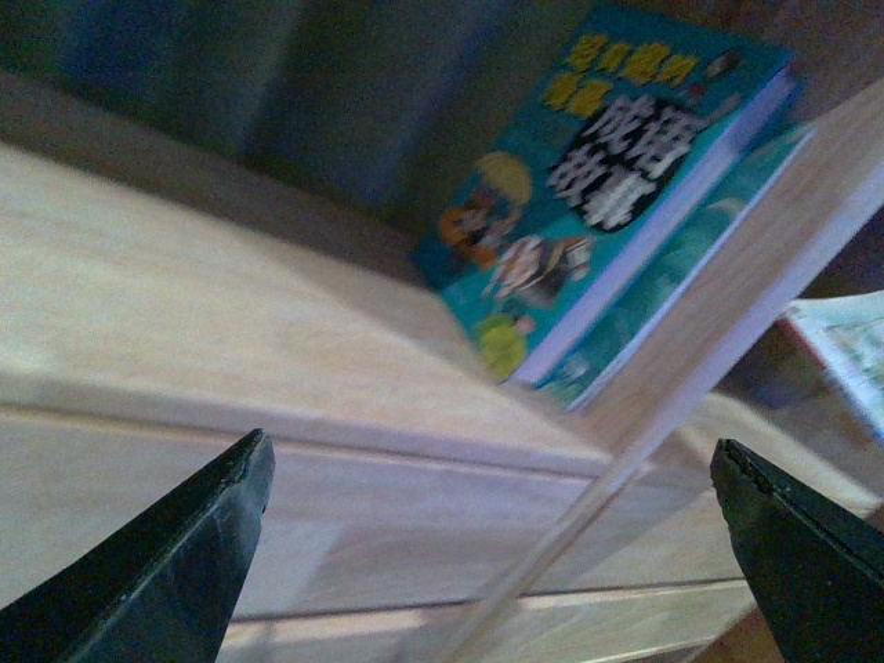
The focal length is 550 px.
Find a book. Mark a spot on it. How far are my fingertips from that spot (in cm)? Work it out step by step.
Where the fingertips would meet: at (489, 455), depth ≈ 10.2 cm
Book: at (652, 102), depth ≈ 30.7 cm
Ahead = object depth − fingertip depth = 30.7 − 10.2 = 20.5 cm
Right of the fingertips ≈ 10.9 cm
Down from the fingertips ≈ -15.4 cm
Total distance = √(ahead² + right² + down²) = √(20.5² + 10.9² + (-15.4)²) = 27.9 cm
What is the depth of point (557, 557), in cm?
40.0
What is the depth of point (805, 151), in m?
0.271
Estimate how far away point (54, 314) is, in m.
0.210
